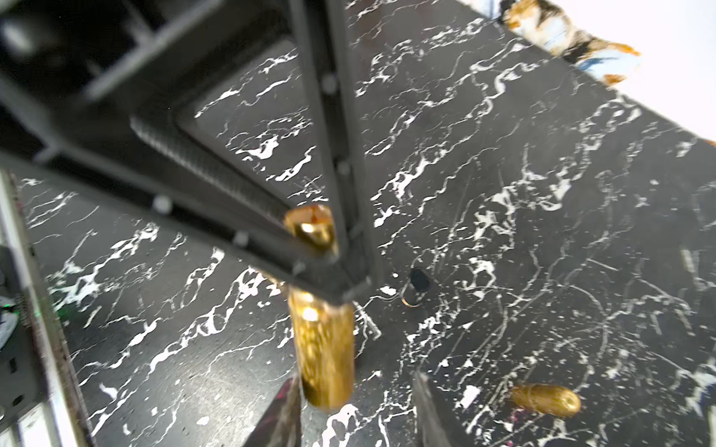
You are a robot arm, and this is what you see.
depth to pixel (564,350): 10.3 inches
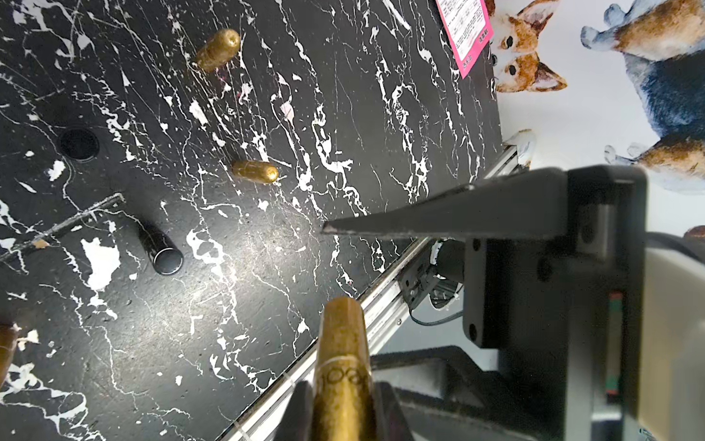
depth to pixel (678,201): 20.8 inches
